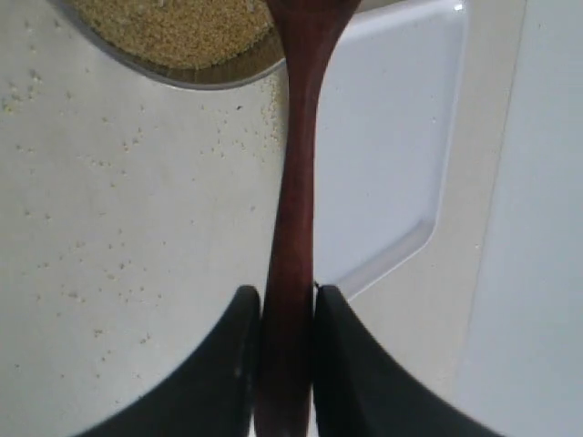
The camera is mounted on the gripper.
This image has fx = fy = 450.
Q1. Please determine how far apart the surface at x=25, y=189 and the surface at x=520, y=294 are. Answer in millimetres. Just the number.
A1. 620

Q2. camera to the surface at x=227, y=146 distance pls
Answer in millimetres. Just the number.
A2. 285

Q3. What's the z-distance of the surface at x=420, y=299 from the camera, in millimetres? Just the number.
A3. 581

